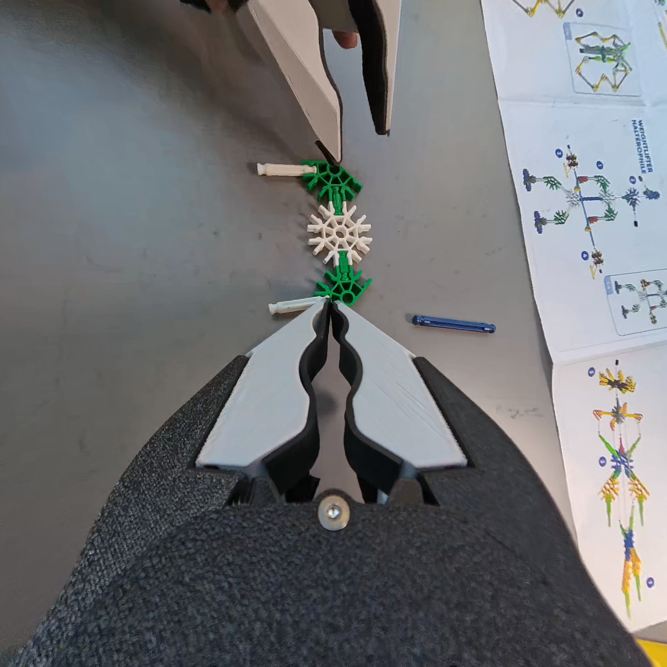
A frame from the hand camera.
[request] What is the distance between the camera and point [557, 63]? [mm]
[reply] 211
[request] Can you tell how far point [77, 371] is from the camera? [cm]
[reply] 13.4
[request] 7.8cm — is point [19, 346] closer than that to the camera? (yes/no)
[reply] no
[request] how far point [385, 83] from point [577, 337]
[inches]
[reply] 7.9
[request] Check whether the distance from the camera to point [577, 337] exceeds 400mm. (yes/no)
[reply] no
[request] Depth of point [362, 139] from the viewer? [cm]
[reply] 17.4
